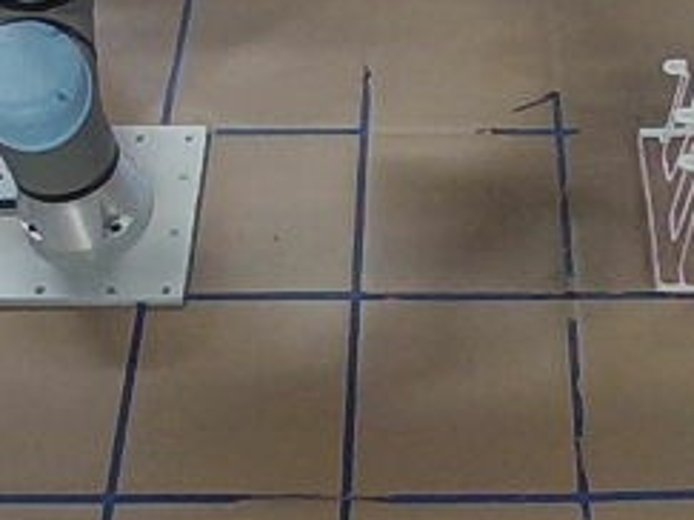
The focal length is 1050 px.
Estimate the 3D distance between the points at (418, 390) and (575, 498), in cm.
20.3
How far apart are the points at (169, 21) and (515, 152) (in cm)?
50.5
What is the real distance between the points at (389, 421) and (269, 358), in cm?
15.5
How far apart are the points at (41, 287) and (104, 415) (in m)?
0.179
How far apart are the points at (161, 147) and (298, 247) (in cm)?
22.3
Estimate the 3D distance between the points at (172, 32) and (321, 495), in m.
0.691
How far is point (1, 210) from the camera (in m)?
1.220
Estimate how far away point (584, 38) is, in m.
1.376
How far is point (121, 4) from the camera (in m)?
1.414
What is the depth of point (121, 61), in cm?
136.3
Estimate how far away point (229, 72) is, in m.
1.346
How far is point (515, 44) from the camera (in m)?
1.371
